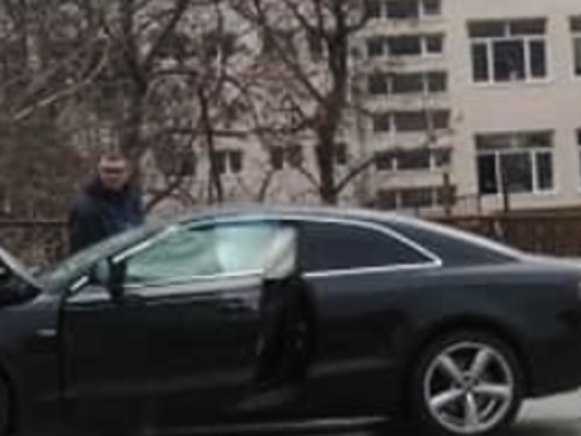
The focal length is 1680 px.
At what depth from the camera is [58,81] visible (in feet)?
82.6

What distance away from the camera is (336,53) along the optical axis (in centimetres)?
3754

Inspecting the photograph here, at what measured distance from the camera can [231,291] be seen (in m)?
9.65

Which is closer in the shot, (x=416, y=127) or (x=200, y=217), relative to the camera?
(x=200, y=217)

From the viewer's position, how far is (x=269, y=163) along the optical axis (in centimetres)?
3654

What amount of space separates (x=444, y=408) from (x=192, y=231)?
5.98 ft

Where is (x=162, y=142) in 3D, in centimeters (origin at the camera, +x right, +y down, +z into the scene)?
(-223, -132, 2941)

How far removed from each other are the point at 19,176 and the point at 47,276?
12847 mm

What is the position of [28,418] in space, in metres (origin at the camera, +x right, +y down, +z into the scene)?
(-1.46, 1.12, 9.34)

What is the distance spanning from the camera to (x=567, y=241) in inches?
814

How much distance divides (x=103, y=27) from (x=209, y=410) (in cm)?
1879

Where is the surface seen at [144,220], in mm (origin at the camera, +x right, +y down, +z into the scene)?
(-984, 19, 11304)

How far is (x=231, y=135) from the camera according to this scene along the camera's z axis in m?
32.2

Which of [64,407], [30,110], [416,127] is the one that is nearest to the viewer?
[64,407]

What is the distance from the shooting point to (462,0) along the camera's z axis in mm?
60473

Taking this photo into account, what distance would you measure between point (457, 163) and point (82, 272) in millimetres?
50443

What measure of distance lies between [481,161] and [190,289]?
166ft

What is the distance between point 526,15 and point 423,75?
183 inches

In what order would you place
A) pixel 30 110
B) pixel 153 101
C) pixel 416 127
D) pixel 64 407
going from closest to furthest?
pixel 64 407
pixel 30 110
pixel 153 101
pixel 416 127

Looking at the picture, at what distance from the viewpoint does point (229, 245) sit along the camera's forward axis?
32.4ft

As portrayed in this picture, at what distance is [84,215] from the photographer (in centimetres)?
1190

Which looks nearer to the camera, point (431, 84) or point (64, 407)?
point (64, 407)

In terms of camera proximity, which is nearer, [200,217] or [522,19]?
[200,217]
